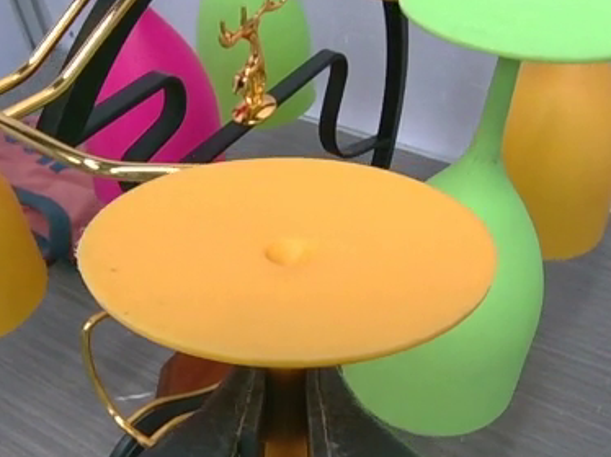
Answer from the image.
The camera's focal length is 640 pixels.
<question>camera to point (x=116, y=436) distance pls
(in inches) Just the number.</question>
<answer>15</answer>
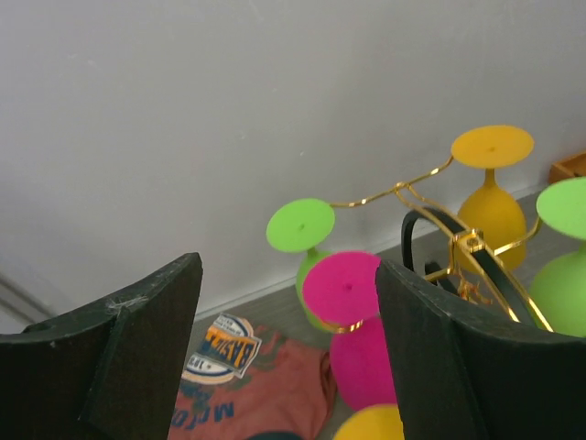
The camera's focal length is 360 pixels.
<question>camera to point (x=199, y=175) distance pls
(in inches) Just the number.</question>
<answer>20</answer>
